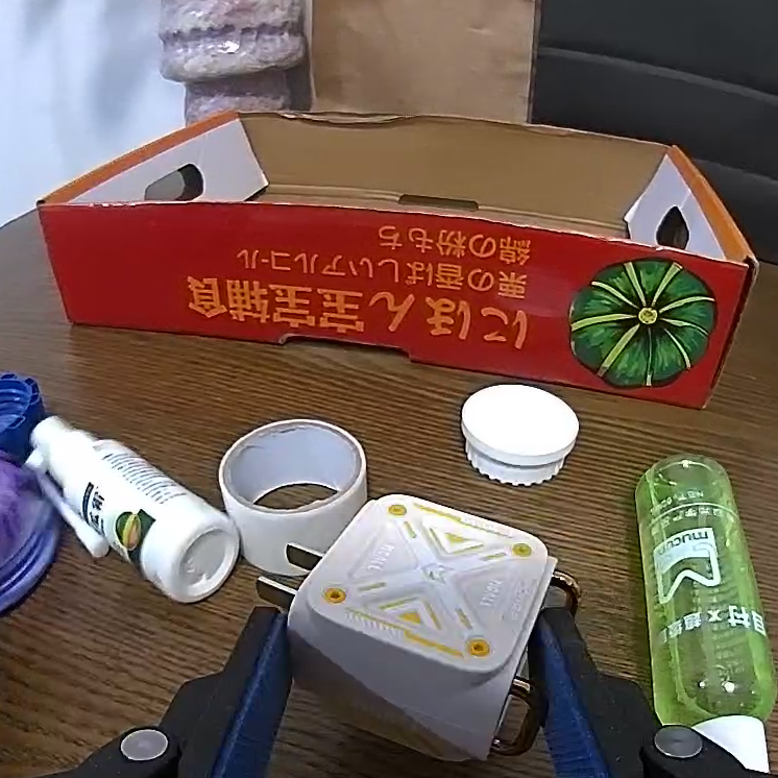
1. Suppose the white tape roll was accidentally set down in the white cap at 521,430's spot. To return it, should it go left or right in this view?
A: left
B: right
A
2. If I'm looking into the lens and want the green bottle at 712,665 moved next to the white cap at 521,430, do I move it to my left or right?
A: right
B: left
A
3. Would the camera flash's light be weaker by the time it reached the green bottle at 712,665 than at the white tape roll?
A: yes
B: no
B
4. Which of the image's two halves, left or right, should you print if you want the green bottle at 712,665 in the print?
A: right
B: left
A
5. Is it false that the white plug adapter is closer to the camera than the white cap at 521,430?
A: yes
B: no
B
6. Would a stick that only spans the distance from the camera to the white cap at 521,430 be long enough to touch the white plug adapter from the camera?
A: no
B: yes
B
